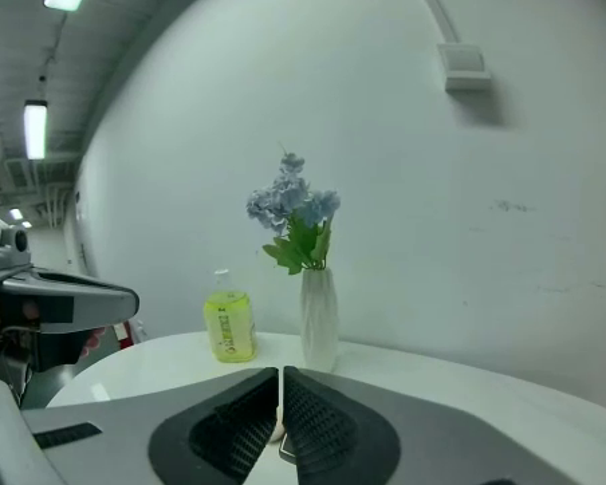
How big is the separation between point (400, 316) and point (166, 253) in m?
0.938

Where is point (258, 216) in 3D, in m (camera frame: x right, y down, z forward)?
(-0.053, -0.032, 0.238)

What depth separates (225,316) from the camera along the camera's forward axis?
37.4 cm

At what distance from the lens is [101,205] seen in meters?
1.340

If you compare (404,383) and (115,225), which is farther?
(115,225)

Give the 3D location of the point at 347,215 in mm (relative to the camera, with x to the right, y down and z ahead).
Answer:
(98, -61, 445)

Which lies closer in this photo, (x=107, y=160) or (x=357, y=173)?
(x=357, y=173)

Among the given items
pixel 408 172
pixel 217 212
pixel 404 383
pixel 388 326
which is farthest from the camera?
pixel 217 212

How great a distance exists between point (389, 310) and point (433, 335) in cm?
11.5

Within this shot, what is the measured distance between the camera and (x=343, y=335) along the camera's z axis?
473mm

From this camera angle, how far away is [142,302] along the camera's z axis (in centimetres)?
107.0

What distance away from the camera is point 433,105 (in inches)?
13.32

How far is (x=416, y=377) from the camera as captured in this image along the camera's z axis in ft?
1.051

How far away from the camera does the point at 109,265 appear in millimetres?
1408

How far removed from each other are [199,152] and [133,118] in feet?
2.634

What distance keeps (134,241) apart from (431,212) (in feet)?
4.592

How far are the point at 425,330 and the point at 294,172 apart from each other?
1.363 ft

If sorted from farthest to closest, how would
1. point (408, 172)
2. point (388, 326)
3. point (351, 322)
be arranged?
1. point (351, 322)
2. point (388, 326)
3. point (408, 172)

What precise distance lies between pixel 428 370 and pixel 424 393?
6.7cm

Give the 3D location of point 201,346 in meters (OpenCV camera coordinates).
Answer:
(-0.266, 0.272, 0.451)

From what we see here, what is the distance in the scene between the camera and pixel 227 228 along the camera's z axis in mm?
610

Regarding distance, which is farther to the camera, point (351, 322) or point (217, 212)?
point (217, 212)

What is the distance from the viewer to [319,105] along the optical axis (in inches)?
17.28
